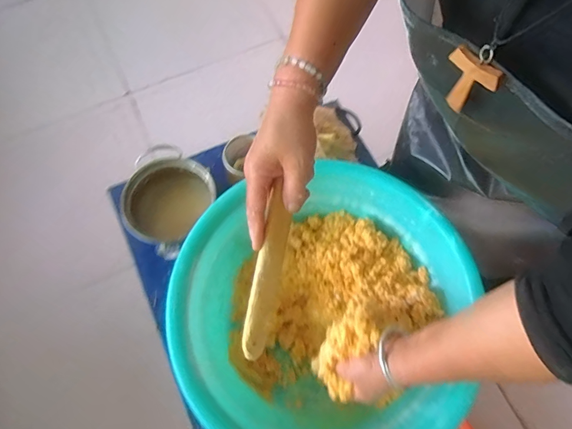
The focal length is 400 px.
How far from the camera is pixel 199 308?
1.907ft

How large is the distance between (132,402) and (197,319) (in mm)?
663

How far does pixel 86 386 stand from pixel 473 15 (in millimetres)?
1154

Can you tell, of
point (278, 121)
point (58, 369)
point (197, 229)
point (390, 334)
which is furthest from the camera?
point (58, 369)

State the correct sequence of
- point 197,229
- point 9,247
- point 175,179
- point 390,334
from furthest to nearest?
point 9,247 > point 175,179 > point 197,229 > point 390,334

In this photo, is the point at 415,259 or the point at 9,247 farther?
the point at 9,247

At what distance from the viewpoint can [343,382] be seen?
0.519 metres

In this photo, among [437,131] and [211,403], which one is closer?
[211,403]

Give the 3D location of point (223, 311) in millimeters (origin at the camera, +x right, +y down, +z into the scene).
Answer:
(-104, 162, 667)

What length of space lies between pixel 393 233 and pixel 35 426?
37.37 inches

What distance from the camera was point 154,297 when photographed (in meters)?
0.692

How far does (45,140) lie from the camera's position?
58.01 inches

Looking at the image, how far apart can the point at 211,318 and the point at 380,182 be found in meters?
0.336

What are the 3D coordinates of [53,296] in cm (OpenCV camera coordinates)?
(-67.8, 24.0, 116.6)

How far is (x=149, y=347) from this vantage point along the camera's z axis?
3.692 feet

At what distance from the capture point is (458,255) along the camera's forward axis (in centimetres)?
57.3

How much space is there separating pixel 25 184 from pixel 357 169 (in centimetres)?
138.3

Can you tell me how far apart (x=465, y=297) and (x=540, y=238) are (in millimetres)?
124

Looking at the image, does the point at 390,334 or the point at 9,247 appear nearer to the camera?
the point at 390,334

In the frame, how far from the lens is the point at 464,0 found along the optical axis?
0.842 ft

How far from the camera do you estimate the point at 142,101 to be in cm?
136.0

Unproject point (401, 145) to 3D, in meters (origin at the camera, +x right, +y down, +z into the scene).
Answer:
(0.201, -0.121, 0.696)

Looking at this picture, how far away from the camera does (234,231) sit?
635 mm
